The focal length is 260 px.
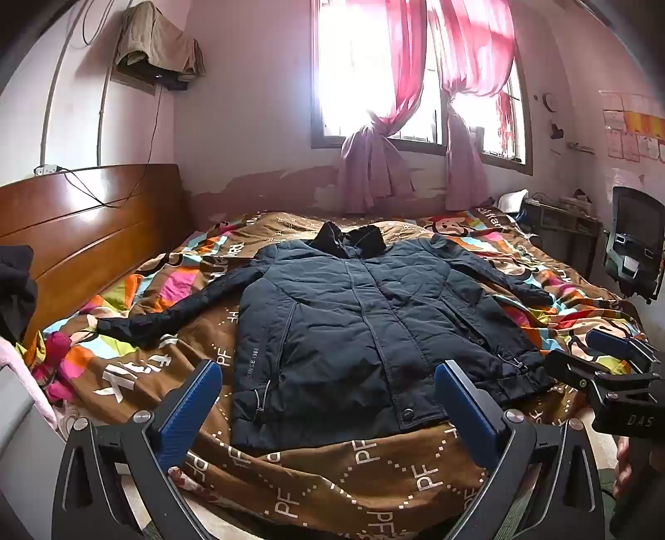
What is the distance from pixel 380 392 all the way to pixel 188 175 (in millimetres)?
1714

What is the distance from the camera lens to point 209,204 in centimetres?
149.7

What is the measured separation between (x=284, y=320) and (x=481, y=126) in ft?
6.65

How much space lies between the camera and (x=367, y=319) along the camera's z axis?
43.4 centimetres

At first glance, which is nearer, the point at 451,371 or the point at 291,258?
the point at 451,371

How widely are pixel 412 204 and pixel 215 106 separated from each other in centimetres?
146.7

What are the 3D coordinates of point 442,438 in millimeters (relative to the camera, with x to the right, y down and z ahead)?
(132, 172, 238)

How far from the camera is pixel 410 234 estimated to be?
2.962ft

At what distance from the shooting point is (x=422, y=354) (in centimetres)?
34.4

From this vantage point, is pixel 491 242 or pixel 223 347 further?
pixel 491 242

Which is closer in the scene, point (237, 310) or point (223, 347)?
point (223, 347)

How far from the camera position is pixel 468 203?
59.42 inches

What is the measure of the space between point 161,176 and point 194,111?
21.80 inches

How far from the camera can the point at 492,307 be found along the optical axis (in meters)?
0.43

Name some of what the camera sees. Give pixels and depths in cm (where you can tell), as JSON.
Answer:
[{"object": "dark navy padded jacket", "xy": [358, 328], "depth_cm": 40.6}, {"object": "brown patterned quilt", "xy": [374, 465], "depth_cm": 24.0}, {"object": "wooden headboard", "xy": [83, 224]}]

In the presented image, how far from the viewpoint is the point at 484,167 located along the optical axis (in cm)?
147.7

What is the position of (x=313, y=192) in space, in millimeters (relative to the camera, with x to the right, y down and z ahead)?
(-94, -604, 1526)

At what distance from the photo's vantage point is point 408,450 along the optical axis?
0.795 ft
